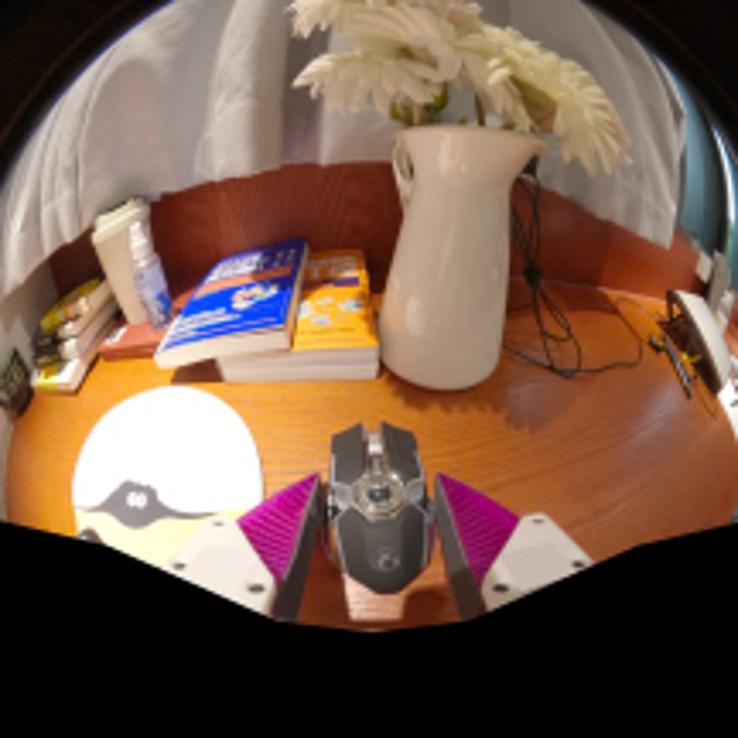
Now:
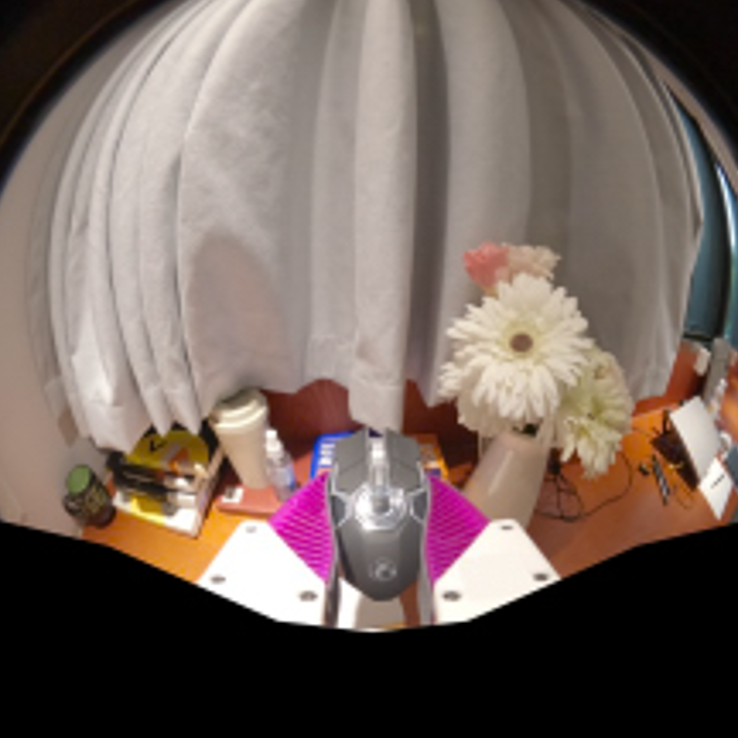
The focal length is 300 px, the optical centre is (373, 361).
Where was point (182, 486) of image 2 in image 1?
[69, 331]
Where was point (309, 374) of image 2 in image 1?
[197, 173]
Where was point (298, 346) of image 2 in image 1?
[185, 141]
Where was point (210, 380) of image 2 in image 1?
[91, 183]
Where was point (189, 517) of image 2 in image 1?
[71, 367]
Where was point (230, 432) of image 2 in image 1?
[103, 237]
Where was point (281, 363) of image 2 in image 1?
[164, 158]
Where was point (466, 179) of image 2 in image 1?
out of view
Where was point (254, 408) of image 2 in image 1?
[130, 207]
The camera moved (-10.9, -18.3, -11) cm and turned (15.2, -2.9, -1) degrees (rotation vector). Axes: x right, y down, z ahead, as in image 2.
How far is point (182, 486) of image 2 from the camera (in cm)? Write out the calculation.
Same point in image 1: (69, 331)
Lens distortion: too large to triangulate
Depth ≈ 37.0 cm
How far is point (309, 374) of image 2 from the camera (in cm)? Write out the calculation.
Same point in image 1: (197, 173)
Lens distortion: too large to triangulate
Depth ≈ 45.3 cm
